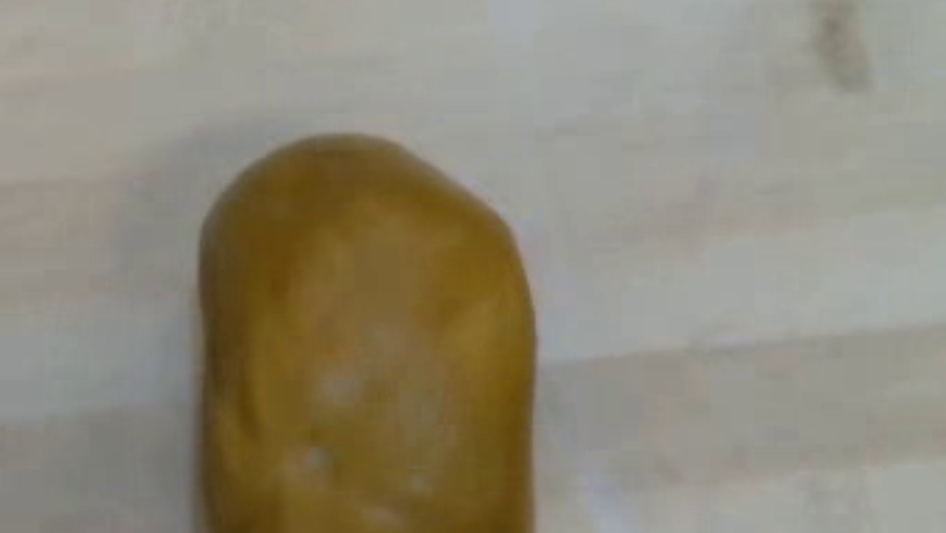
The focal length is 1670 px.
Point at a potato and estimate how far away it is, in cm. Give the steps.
Position in the image: (370, 398)
Edge pixels: (201, 403), (534, 403)
Apparent span = 534 - 201 = 333 px
True span ≈ 5.5 cm
Depth = focal length · true span / apparent span = 1670 · 5.5 / 333 = 27.6 cm
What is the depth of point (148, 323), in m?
0.329
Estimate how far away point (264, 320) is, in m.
0.273
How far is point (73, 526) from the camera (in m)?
0.319
